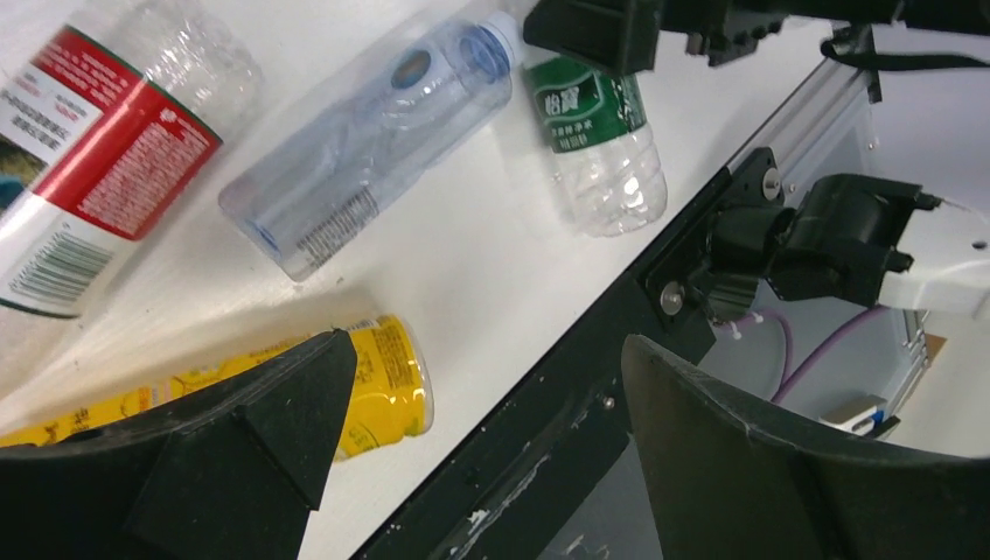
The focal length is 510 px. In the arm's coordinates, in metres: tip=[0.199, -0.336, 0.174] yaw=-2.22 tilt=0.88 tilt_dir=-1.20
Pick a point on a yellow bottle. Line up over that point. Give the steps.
Yellow bottle: at (390, 411)
Where the gripper would land: (340, 272)
Gap right in the image ~ 0.003 m
Gap up in the image ~ -0.058 m
Image right, in the arm's axes = (cos(yaw), sin(yaw)) = (cos(-2.22), sin(-2.22)) = (-0.605, -0.797)
Image up, in the arm's axes = (-sin(yaw), cos(yaw)) = (0.797, -0.605)
Move = gap right * image right + gap up * image up = 0.003 * (-0.605, -0.797) + (-0.058) * (0.797, -0.605) = (-0.048, 0.033) m
Goal = tip + move = (0.199, -0.336) + (-0.048, 0.033) = (0.151, -0.303) m
Length of the move = sqrt((-0.048)**2 + 0.033**2) = 0.058 m
Lined up already (within 0.02 m)? 0.058 >= 0.02, so no
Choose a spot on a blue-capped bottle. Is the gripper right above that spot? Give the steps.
Blue-capped bottle: at (341, 169)
Where the gripper would land: (340, 272)
Gap right in the image ~ -0.007 m
Gap up in the image ~ 0.055 m
Image right, in the arm's axes = (cos(yaw), sin(yaw)) = (cos(-2.22), sin(-2.22)) = (-0.605, -0.797)
Image up, in the arm's axes = (-sin(yaw), cos(yaw)) = (0.797, -0.605)
Move = gap right * image right + gap up * image up = -0.007 * (-0.605, -0.797) + 0.055 * (0.797, -0.605) = (0.048, -0.028) m
Goal = tip + move = (0.199, -0.336) + (0.048, -0.028) = (0.247, -0.364) m
Length of the move = sqrt(0.048**2 + (-0.028)**2) = 0.056 m
Lined up (within 0.02 m)? 0.056 >= 0.02, so no
